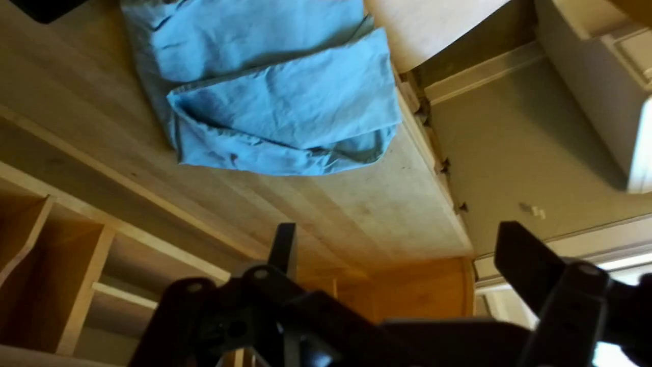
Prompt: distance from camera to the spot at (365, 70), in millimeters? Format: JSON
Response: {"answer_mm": 494}

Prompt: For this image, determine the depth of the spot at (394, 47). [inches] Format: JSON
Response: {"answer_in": 34.2}

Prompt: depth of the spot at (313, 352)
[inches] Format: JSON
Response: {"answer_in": 3.8}

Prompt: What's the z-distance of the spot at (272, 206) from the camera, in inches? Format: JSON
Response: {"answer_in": 29.7}

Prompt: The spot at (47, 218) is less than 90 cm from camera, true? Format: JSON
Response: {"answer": true}

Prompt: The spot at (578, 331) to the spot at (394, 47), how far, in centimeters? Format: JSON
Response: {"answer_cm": 86.9}

